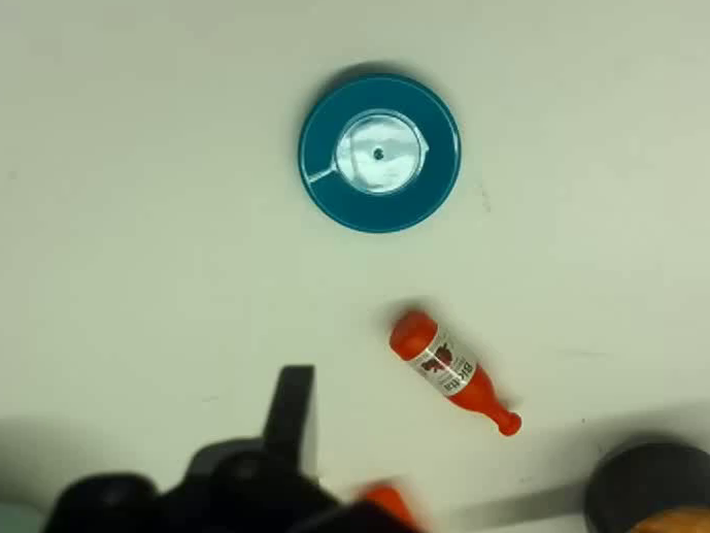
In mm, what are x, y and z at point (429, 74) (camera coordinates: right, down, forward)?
(44, -114, 454)

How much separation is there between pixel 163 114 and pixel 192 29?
2.09 inches

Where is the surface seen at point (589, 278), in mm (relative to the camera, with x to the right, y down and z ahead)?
(157, 8, 501)

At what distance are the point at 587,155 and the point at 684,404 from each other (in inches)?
7.95

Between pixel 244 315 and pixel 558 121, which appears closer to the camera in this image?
pixel 558 121

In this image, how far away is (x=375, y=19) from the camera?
444 mm

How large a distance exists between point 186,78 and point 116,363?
199 millimetres

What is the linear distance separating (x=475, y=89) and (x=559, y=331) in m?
0.175

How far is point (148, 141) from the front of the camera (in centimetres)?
46.7

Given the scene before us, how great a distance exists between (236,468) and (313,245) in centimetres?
38.0

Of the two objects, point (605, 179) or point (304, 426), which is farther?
point (605, 179)

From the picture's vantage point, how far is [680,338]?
20.34 inches

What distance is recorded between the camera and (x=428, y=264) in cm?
49.6

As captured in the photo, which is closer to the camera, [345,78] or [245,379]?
[345,78]

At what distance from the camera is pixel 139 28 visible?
44.5 centimetres

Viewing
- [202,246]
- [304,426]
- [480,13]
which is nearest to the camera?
[304,426]

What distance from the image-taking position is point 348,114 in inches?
17.94

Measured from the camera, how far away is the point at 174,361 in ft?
1.701

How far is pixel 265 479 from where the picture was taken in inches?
4.38

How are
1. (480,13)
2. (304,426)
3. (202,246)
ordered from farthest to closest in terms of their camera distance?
(202,246), (480,13), (304,426)

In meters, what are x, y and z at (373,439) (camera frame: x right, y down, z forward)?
(0.014, 0.126, 0.543)

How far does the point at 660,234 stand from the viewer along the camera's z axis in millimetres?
490

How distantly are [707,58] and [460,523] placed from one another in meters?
0.365
